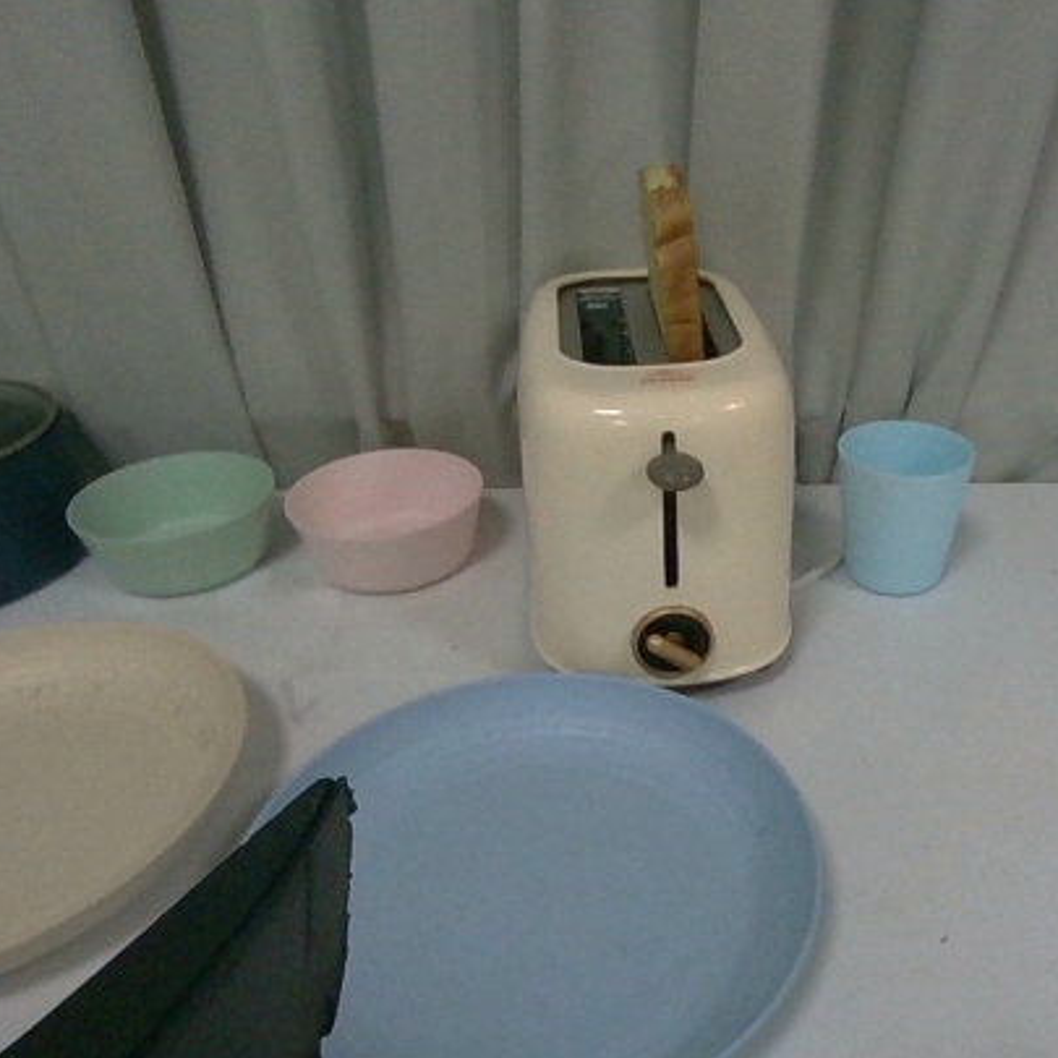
> Tell me how wide the blue cup is. Answer in centimeters. Round it.
7
> Let me know the depth of the blue cup. Answer in centimeters. Round it.
58
> What's the physical length of the blue cup, in centimeters? Round it.
11
> How far away does the cream toaster sit from the point where this was shot, in centimeters? Round it.
45
